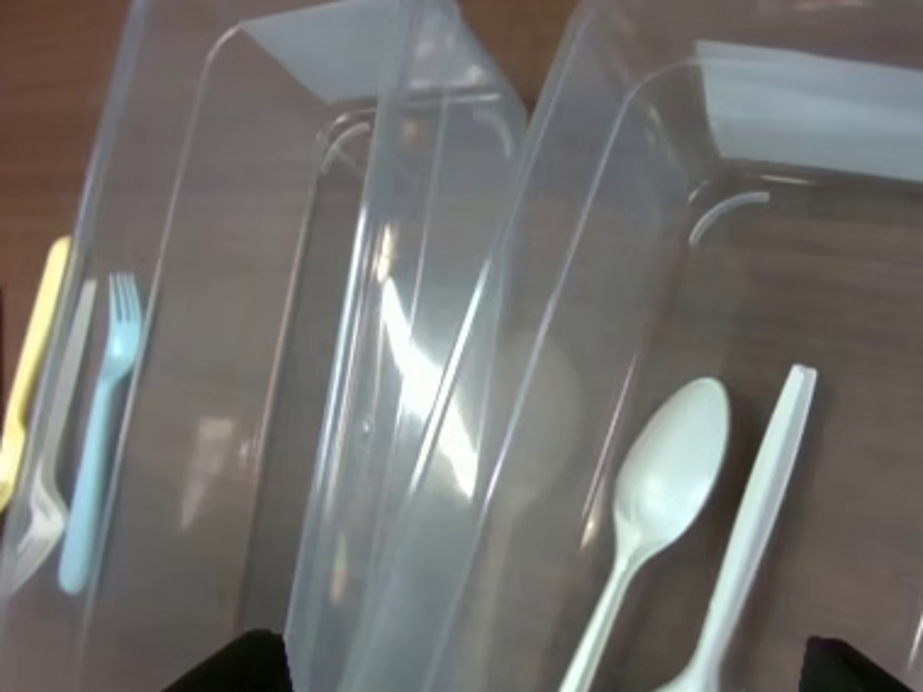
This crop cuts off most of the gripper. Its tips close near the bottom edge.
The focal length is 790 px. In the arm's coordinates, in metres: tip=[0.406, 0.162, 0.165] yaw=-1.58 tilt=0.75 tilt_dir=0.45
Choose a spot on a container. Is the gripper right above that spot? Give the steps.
Container: at (838, 152)
Going straight down, the gripper lands at: (756, 609)
Error right in the image: about 0.038 m
Error up in the image: about 0.139 m
Image right, in the arm's axes = (cos(yaw), sin(yaw)) = (cos(-1.58), sin(-1.58)) = (-0.009, -1.000)
Image up, in the arm's axes = (-sin(yaw), cos(yaw)) = (1.000, -0.009)
Move = error right * image right + error up * image up = 0.038 * (-0.009, -1.000) + 0.139 * (1.000, -0.009) = (0.139, -0.039) m
Goal = tip + move = (0.406, 0.162) + (0.139, -0.039) = (0.545, 0.123) m
Distance to move = sqrt(0.139^2 + (-0.039)^2) = 0.144 m
Lined up (within 0.02 m)? 0.144 >= 0.02, so no
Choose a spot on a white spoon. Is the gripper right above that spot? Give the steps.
White spoon: at (673, 466)
Going straight down, the gripper lands at: (756, 609)
Error right in the image: about -0.022 m
Error up in the image: about 0.045 m
Image right, in the arm's axes = (cos(yaw), sin(yaw)) = (cos(-1.58), sin(-1.58)) = (-0.009, -1.000)
Image up, in the arm's axes = (-sin(yaw), cos(yaw)) = (1.000, -0.009)
Move = error right * image right + error up * image up = -0.022 * (-0.009, -1.000) + 0.045 * (1.000, -0.009) = (0.045, 0.022) m
Goal = tip + move = (0.406, 0.162) + (0.045, 0.022) = (0.451, 0.184) m
Distance to move = sqrt(0.045^2 + 0.022^2) = 0.050 m
Lined up (within 0.02 m)? 0.050 >= 0.02, so no
